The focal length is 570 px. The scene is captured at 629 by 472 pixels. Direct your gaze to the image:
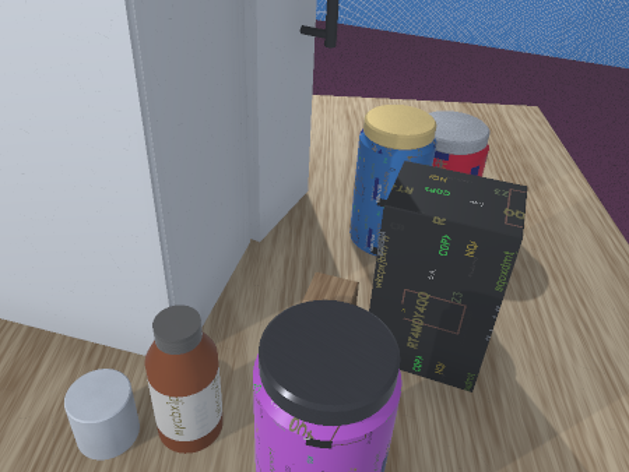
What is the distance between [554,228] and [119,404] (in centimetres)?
48.5

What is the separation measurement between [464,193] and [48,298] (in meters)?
0.34

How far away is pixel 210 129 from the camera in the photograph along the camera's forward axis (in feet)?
1.40

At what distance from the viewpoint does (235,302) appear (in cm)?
52.4

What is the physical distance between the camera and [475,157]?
575mm

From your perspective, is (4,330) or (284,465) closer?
(284,465)

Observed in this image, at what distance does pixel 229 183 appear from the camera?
495mm

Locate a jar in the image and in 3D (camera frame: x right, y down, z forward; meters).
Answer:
(383, 162), at (0.062, -0.066, 0.510)

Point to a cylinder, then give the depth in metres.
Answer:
(102,414), 0.376 metres

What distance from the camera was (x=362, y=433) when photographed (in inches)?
10.78

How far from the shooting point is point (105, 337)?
18.51 inches

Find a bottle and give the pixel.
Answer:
(183, 380)

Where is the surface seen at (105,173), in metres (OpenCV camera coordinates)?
(-0.135, -0.040, 0.362)

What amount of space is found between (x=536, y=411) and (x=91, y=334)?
36.0cm

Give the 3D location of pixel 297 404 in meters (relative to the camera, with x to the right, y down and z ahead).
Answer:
(-0.008, 0.077, 0.264)

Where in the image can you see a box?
(446, 267)

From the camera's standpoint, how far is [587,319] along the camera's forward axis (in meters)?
0.53

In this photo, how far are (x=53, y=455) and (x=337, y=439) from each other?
0.24 meters

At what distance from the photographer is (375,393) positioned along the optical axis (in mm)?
268
